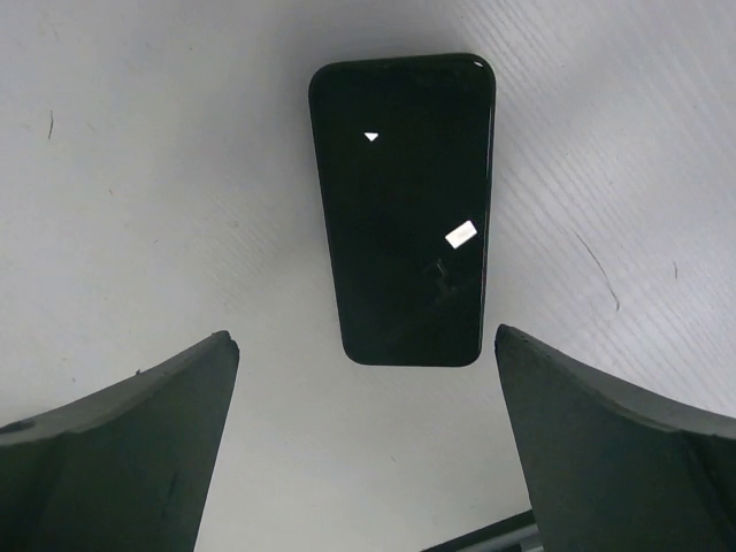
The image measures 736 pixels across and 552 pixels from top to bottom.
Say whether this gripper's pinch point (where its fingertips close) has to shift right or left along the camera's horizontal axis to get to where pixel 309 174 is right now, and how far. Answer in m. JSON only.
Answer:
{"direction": "left", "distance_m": 0.025}

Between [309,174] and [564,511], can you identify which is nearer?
[564,511]

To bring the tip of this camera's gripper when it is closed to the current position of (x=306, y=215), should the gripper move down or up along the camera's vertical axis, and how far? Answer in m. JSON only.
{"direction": "up", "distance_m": 0.048}

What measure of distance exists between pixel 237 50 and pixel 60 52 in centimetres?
7.6

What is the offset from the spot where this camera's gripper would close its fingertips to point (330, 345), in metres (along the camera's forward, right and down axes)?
(0.093, -0.020, 0.017)

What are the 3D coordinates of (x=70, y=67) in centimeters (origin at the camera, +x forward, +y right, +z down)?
(18.5, -12.5, -9.0)

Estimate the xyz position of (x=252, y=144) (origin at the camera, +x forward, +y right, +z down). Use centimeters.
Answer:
(19.3, -5.0, -5.9)

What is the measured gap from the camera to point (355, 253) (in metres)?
0.206

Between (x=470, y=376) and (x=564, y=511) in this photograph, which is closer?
(x=564, y=511)

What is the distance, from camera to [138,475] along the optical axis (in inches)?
3.39

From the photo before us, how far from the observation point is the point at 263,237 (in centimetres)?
21.5

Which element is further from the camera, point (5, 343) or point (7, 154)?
point (5, 343)

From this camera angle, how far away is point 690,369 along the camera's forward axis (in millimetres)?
222

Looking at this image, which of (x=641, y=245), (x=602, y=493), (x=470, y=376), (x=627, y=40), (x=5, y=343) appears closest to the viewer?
(x=602, y=493)

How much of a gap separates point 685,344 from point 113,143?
0.285m

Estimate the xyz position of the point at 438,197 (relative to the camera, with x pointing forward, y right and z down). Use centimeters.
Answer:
(18.7, 2.9, -3.5)

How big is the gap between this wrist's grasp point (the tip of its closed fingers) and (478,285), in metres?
0.077

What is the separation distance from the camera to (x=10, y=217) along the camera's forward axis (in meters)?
0.227

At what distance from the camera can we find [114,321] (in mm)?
253

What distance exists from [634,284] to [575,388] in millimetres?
140

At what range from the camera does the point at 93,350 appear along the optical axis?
266 mm

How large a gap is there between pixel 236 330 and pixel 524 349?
0.560ft

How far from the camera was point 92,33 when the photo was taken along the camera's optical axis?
0.584 feet

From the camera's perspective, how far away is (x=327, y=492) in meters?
0.308

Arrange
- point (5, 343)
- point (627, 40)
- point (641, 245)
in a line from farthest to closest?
point (5, 343) → point (641, 245) → point (627, 40)

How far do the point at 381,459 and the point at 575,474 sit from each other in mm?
209

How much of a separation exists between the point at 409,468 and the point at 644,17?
25.7cm
